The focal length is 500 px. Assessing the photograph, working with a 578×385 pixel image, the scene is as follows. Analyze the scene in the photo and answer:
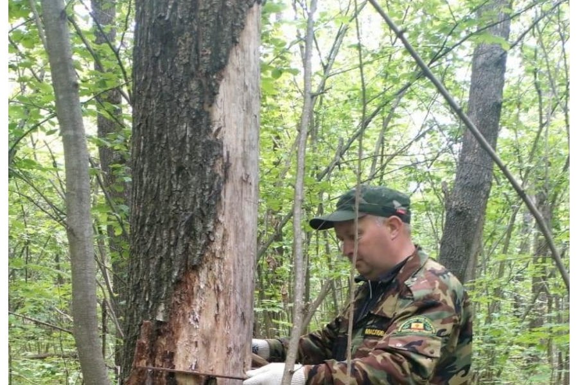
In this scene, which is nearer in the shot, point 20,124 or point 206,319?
point 206,319

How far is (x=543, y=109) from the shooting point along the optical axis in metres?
7.57

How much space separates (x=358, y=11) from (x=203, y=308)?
4.60 feet

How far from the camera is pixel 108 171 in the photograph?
5797mm

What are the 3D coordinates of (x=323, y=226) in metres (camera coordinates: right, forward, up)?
(0.17, 2.53, -0.17)

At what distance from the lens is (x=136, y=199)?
169cm

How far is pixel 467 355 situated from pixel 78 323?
70.1 inches

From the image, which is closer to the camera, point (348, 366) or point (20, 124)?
point (348, 366)

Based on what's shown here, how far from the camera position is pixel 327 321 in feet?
27.4

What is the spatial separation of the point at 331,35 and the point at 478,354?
4674 millimetres

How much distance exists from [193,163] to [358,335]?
3.78ft

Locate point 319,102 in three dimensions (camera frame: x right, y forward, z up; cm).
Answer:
(39, 643, 116)

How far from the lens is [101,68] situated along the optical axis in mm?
3797

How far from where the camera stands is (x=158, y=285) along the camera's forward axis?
5.14 feet

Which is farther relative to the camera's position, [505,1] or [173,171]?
[505,1]

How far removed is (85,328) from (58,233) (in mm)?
6358

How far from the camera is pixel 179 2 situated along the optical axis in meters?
1.65

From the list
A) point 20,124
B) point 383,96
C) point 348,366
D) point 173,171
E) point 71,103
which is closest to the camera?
point 348,366

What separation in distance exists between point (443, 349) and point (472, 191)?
3646 mm

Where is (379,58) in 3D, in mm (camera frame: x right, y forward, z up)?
(722, 3990, 1072)

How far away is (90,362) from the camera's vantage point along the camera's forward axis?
2365mm

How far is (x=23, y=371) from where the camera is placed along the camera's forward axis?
6.00 m

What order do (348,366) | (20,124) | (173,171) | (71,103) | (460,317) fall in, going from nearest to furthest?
(348,366) < (173,171) < (460,317) < (71,103) < (20,124)
